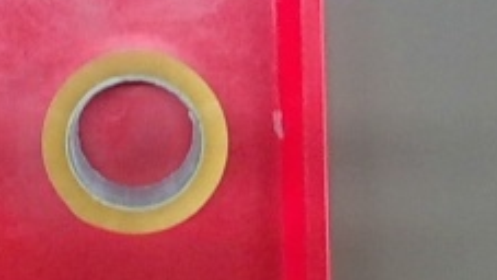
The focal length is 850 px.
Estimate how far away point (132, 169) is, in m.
0.561
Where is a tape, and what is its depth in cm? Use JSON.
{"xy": [106, 204], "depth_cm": 51.3}
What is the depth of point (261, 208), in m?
0.563
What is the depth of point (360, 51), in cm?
55.3
